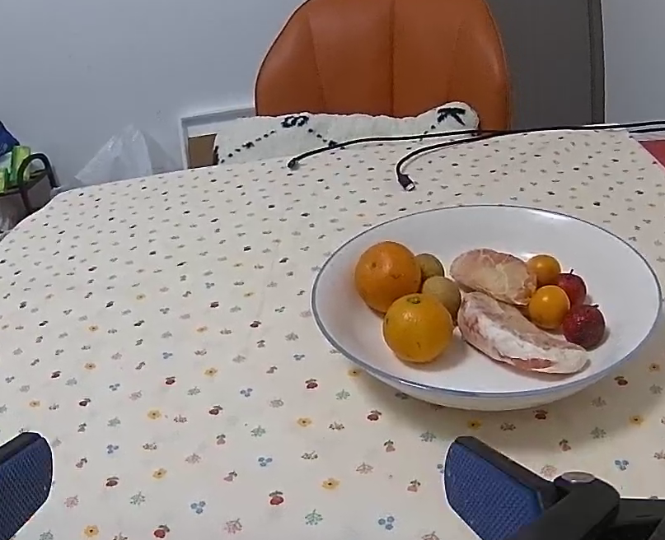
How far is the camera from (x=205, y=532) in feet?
0.855

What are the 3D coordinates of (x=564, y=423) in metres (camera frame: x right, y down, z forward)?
(0.121, 0.077, 0.294)

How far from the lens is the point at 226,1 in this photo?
1.756 m

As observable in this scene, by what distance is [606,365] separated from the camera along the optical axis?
284mm

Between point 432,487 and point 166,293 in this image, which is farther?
point 166,293

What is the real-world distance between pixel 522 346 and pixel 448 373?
4.4 cm

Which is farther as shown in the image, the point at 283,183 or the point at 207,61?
the point at 207,61

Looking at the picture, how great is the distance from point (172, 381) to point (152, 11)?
67.93 inches

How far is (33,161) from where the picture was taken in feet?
6.298

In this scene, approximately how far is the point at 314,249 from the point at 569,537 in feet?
1.407

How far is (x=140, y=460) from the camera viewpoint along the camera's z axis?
0.305 metres

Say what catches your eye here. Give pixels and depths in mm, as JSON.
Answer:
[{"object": "bowl", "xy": [632, 259], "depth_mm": 354}, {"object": "orange chair", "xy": [385, 58], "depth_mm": 1084}]

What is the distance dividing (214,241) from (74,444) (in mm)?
256

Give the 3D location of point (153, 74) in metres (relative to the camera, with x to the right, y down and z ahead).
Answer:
(-0.564, -0.641, 1.867)

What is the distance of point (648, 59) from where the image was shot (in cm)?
144.0

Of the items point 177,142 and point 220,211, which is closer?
point 220,211

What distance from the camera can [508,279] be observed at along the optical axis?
1.201 ft

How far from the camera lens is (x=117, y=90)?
6.196ft
